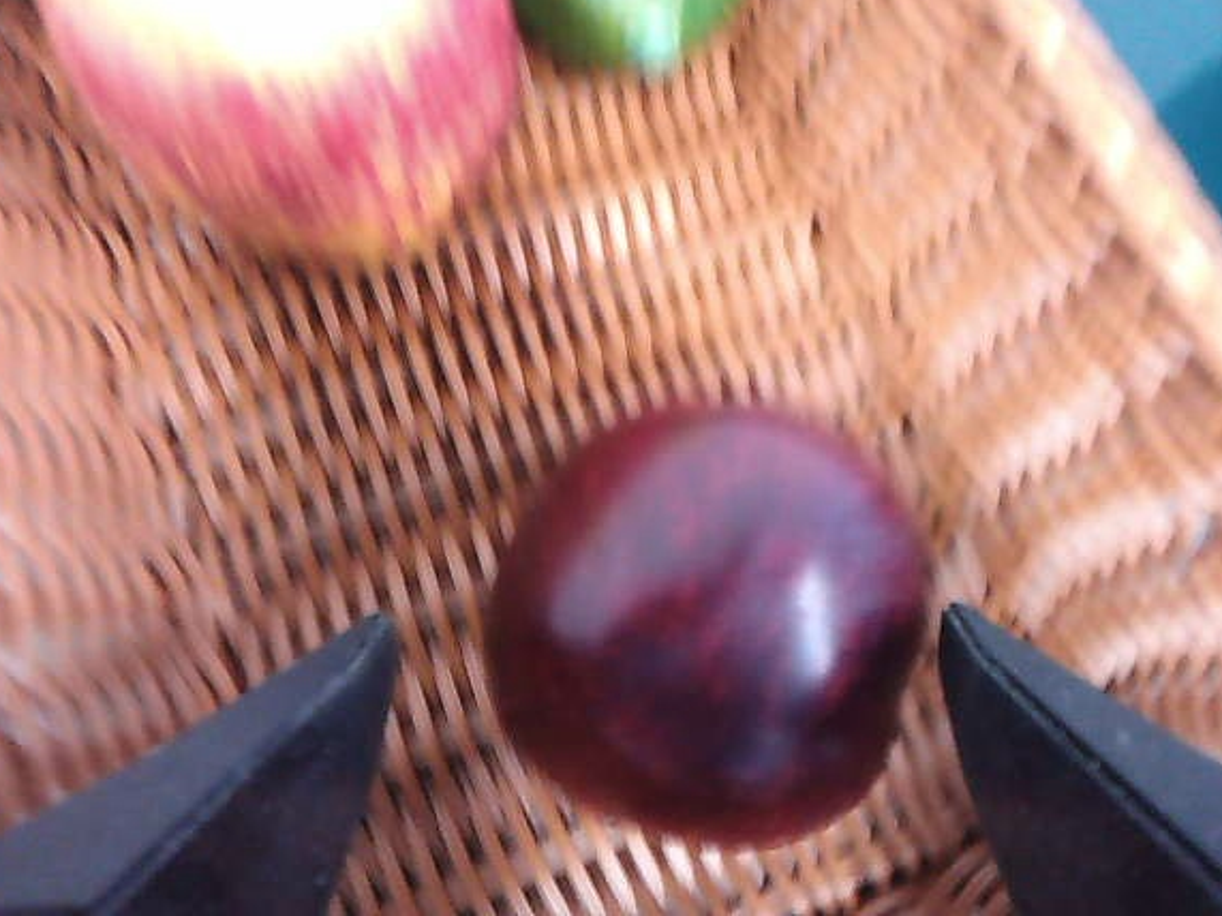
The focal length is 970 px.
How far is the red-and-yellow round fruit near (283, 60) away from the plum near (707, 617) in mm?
96 mm
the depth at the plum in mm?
116 mm
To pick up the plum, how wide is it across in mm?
56 mm
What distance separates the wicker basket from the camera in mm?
156 mm
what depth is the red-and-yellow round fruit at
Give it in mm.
136 mm
